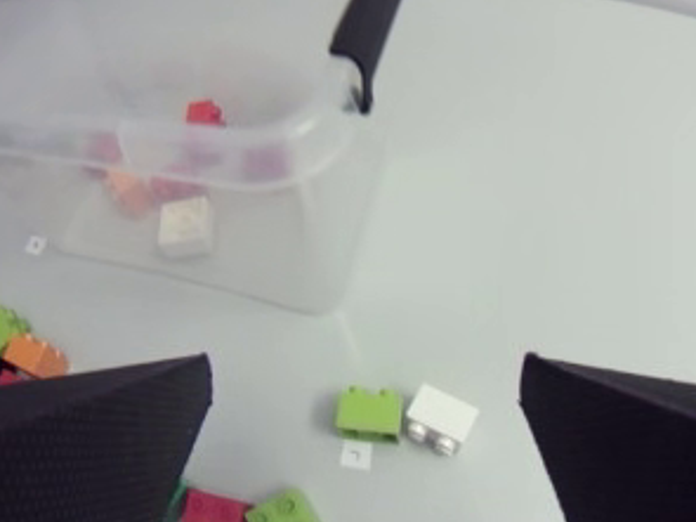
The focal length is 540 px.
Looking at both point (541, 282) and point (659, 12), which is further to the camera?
point (659, 12)

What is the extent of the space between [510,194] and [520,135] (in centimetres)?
5.6

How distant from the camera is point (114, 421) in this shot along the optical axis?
0.07m

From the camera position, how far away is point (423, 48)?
432 millimetres

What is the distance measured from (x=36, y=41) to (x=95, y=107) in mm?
83

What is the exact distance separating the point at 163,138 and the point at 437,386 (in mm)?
201

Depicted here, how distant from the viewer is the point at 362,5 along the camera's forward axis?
0.18 metres

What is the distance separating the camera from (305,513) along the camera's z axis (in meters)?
0.25

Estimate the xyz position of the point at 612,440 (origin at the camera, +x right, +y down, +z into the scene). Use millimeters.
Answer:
(39, 28, 71)

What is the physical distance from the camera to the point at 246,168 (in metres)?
0.16

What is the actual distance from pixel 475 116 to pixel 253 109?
166 mm

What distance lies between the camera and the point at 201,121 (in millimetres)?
370

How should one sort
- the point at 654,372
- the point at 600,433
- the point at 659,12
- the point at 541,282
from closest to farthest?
the point at 600,433
the point at 654,372
the point at 541,282
the point at 659,12

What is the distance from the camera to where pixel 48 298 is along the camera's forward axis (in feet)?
1.15

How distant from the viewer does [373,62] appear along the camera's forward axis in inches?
6.84

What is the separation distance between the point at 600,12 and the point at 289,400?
445 millimetres

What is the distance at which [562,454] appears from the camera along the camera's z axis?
0.09 metres

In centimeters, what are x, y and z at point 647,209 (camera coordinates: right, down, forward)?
(20.6, -3.4, 32.8)

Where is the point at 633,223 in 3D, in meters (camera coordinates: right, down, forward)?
(0.191, -0.024, 0.324)

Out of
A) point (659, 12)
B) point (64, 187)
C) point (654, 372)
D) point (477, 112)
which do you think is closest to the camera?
point (64, 187)

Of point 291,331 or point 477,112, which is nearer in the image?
point 291,331

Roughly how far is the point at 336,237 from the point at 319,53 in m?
0.13

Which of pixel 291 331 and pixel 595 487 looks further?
pixel 291 331
